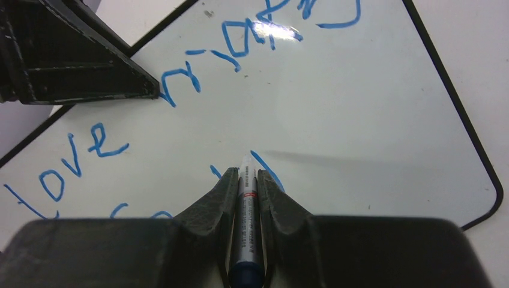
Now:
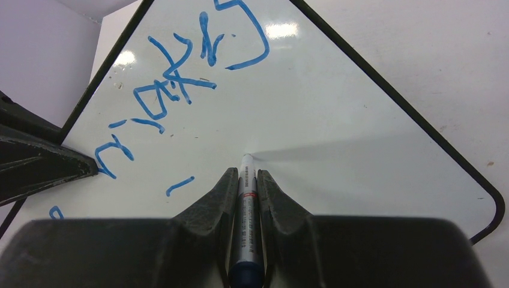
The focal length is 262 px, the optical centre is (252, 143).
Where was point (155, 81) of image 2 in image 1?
[247, 19]
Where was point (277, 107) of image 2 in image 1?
[350, 72]
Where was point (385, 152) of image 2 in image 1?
[426, 134]
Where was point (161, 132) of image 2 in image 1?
[237, 70]
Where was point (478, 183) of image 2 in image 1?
[488, 175]
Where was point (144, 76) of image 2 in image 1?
[238, 11]
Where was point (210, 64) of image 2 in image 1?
[304, 17]
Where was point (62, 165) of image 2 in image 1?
[129, 79]
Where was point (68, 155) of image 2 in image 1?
[138, 71]
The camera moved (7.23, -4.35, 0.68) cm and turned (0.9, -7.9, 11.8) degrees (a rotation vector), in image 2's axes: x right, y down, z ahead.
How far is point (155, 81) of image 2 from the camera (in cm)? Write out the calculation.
Match in image 1: (247, 19)
Lens distortion: small
With the camera's turn undone = (247, 19) rotated by (-0.9, 7.9, -11.8) degrees = (258, 24)
Parallax in x = 258 - 155 = 103 px
Pixels from centre = 258 - 252 = 6 px
Depth = (focal length · move right - pixels from centre · move ahead) / parallax = (262 · 7.23 - 6 · 0.68) / 103 = (1894.26 - 4.08) / 103 = 1890.18 / 103 = 18.4 cm
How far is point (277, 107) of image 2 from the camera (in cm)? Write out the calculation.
Match in image 1: (350, 72)
Lens distortion: small
With the camera's turn undone = (350, 72) rotated by (-0.9, 7.9, -11.8) degrees = (375, 49)
Parallax in x = 375 - 277 = 98 px
Pixels from centre = 375 - 252 = 123 px
Depth = (focal length · move right - pixels from centre · move ahead) / parallax = (262 · 7.23 - 123 · 0.68) / 98 = (1894.26 - 83.64) / 98 = 1810.62 / 98 = 18.5 cm
